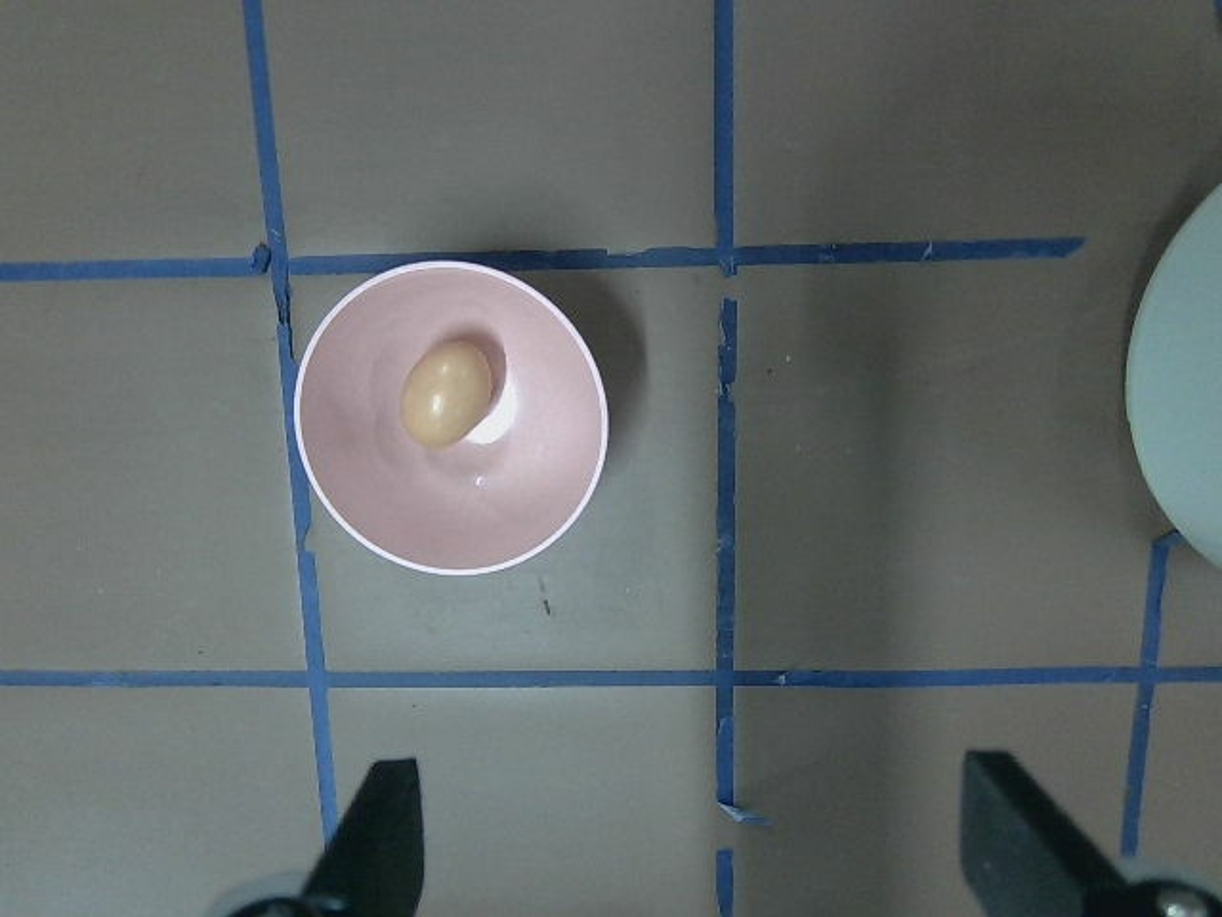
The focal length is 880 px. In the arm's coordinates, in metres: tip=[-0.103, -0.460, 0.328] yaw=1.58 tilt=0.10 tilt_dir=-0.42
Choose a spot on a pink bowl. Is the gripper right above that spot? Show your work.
Pink bowl: at (482, 505)
Spot straight below the gripper: (664, 445)
Error right in the picture ≈ -0.098 m
Error up in the picture ≈ -0.028 m
Picture right, in the arm's axes = (cos(yaw), sin(yaw)) = (cos(1.58), sin(1.58)) = (-0.009, 1.000)
Picture up, in the arm's axes = (-sin(yaw), cos(yaw)) = (-1.000, -0.009)
Move = error right · picture right + error up · picture up = -0.098 · (-0.009, 1.000) + (-0.028) · (-1.000, -0.009) = (0.029, -0.098) m
Goal = tip + move = (-0.103, -0.460) + (0.029, -0.098) = (-0.074, -0.558) m
Length of the move = √(0.029² + (-0.098)²) = 0.102 m
Lined up (within 0.02 m)? 0.102 ≥ 0.02, so no
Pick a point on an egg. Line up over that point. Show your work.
Egg: at (447, 390)
Spot straight below the gripper: (664, 445)
Error right in the picture ≈ -0.111 m
Error up in the picture ≈ 0.036 m
Picture right, in the arm's axes = (cos(yaw), sin(yaw)) = (cos(1.58), sin(1.58)) = (-0.009, 1.000)
Picture up, in the arm's axes = (-sin(yaw), cos(yaw)) = (-1.000, -0.009)
Move = error right · picture right + error up · picture up = -0.111 · (-0.009, 1.000) + 0.036 · (-1.000, -0.009) = (-0.035, -0.111) m
Goal = tip + move = (-0.103, -0.460) + (-0.035, -0.111) = (-0.138, -0.571) m
Length of the move = √((-0.035)² + (-0.111)²) = 0.116 m
Lined up already (within 0.02 m)? 0.116 ≥ 0.02, so no
